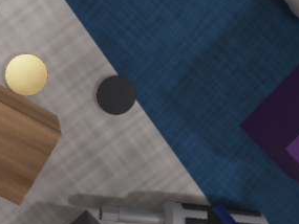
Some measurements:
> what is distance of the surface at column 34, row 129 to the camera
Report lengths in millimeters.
Around 167 mm.
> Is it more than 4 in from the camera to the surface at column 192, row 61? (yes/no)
yes
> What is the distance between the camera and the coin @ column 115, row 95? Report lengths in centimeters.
It's 21.4 cm away.
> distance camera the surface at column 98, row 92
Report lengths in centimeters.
Estimated at 21.0 cm.
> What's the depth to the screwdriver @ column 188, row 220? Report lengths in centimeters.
The depth is 22.3 cm.
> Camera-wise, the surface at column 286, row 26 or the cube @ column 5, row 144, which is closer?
the cube @ column 5, row 144
